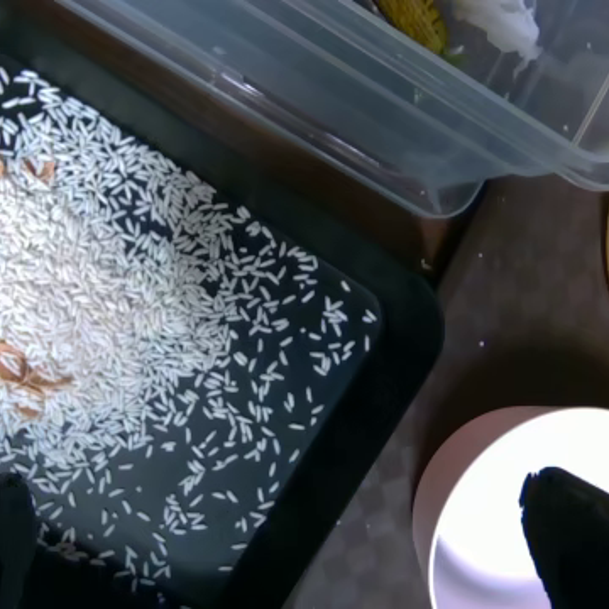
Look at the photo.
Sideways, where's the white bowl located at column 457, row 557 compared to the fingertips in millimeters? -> right 87
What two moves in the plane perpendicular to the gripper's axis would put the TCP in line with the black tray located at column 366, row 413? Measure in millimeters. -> right 39, down 72
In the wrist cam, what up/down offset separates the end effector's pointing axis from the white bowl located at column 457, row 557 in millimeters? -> down 148
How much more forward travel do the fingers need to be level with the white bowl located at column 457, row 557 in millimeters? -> 109
